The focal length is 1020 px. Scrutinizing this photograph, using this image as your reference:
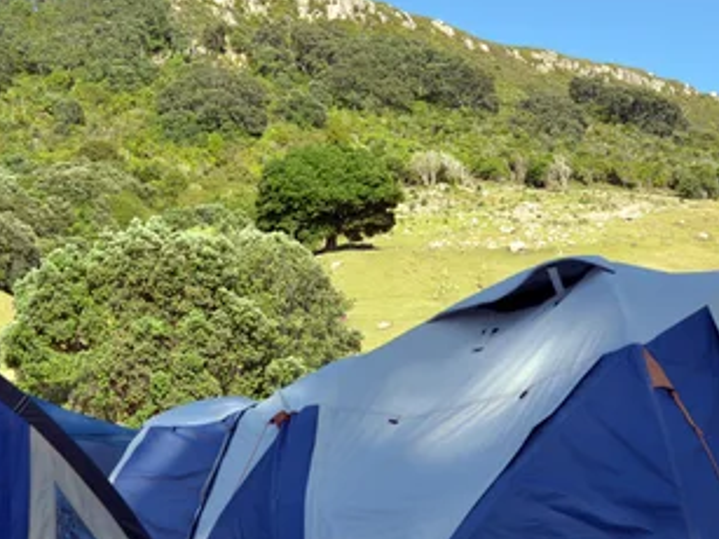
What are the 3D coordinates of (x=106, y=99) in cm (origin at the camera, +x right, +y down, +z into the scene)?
(-1760, -1185, 6988)

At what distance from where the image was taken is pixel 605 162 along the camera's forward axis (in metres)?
65.2

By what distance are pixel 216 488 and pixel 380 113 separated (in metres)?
73.0

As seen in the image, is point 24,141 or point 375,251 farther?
point 24,141

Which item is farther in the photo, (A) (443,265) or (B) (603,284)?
(A) (443,265)

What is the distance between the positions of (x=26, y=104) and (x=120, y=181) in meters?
25.1

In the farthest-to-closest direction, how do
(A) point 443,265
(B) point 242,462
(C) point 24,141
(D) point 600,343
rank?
(C) point 24,141 → (A) point 443,265 → (B) point 242,462 → (D) point 600,343

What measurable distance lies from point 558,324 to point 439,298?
1001 inches

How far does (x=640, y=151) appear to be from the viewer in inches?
2978

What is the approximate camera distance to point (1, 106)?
6618cm

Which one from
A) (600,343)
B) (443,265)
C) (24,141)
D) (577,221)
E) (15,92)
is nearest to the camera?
(600,343)

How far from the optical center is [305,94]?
7449 centimetres

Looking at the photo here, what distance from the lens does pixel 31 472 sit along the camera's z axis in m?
3.07

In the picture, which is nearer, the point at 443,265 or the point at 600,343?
the point at 600,343

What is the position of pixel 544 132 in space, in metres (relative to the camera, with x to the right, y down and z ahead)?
(13.95, -10.42, 80.25)

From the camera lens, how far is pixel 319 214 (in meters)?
40.3

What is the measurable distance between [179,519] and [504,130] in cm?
7362

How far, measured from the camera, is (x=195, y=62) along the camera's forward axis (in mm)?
78431

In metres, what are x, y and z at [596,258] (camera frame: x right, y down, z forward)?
(1.21, -0.05, 5.44)

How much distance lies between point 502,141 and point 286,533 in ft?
223

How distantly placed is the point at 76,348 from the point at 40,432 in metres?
16.0

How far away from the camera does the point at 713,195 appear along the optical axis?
58023 millimetres

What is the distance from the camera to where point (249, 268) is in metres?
19.9
